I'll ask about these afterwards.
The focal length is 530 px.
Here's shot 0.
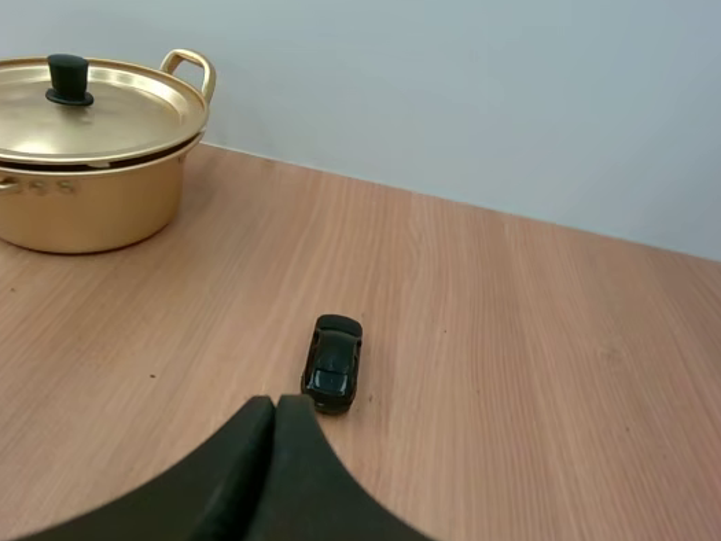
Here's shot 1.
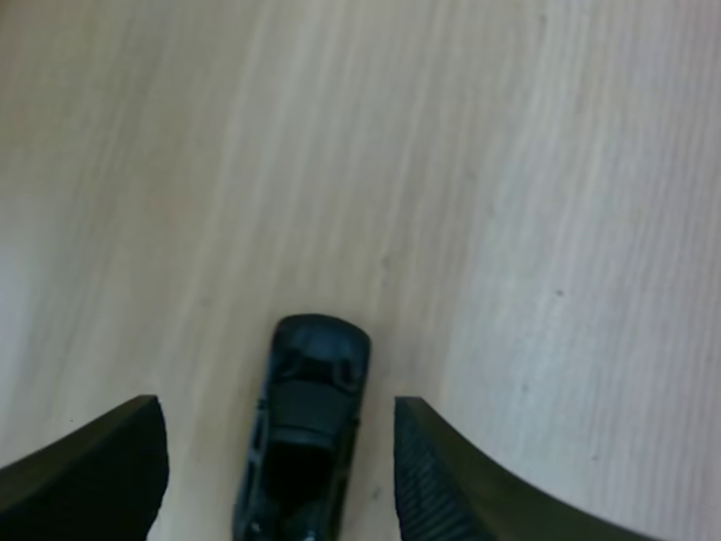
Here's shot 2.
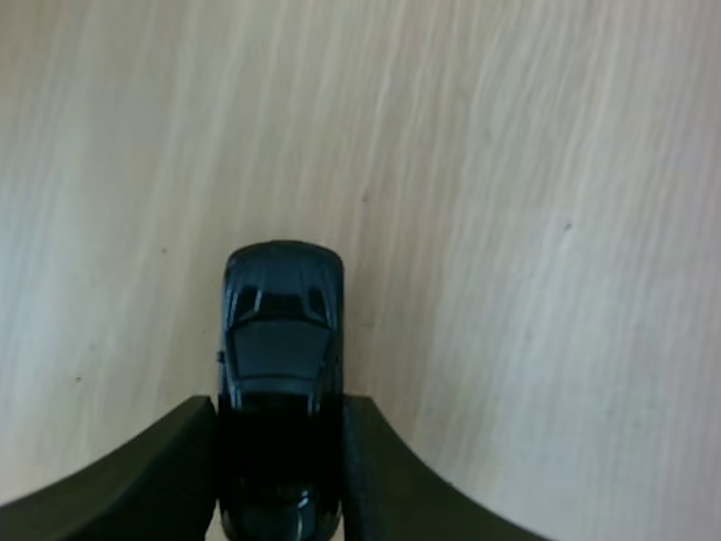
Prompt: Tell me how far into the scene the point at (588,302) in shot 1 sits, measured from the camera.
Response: 161 mm.

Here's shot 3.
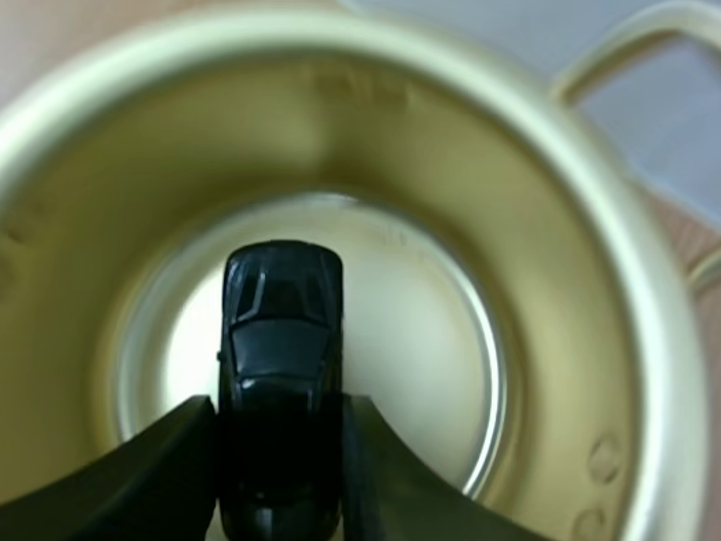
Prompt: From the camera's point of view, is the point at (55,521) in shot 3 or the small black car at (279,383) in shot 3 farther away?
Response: The small black car at (279,383) in shot 3.

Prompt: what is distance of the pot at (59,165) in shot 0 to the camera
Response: 275 mm.

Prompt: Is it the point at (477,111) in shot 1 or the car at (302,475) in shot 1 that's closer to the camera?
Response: The car at (302,475) in shot 1.

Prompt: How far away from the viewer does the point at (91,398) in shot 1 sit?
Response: 149 mm.

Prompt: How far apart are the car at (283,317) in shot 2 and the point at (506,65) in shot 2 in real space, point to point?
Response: 89 mm.

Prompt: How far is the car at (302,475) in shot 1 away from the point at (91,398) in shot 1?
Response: 68 mm.

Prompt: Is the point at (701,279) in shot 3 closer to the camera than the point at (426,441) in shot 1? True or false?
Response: False.

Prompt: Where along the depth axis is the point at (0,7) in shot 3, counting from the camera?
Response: 202 mm.

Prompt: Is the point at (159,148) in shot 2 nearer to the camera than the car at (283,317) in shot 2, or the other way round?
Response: The car at (283,317) in shot 2.

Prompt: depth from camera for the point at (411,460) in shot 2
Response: 85 mm.

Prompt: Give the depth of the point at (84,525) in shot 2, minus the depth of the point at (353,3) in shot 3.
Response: -141 mm.

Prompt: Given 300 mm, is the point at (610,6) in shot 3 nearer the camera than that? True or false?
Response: True.

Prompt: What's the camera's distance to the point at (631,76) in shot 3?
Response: 185 mm.

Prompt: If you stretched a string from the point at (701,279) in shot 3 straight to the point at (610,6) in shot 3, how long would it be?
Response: 103 mm.

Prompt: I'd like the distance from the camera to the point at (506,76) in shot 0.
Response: 423 mm.

